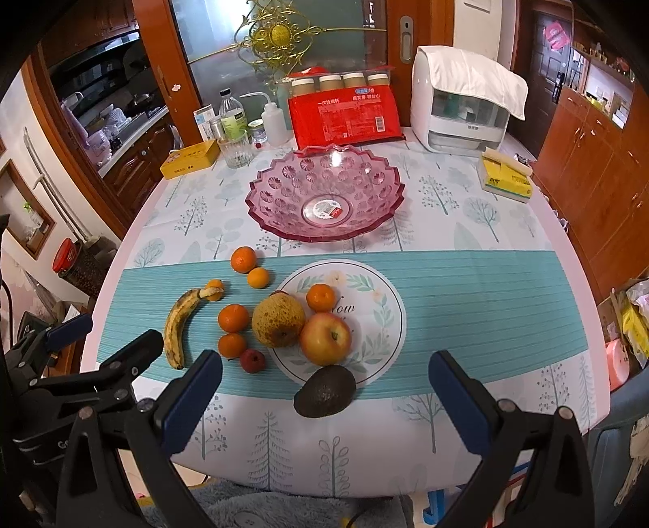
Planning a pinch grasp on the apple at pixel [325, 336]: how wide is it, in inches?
I'd put it at 2.4 in.

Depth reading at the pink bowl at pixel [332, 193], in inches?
19.0 in.

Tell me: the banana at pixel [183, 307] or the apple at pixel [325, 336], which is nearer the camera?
Closer: the apple

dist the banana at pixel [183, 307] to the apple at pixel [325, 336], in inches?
Straight line: 9.3 in.

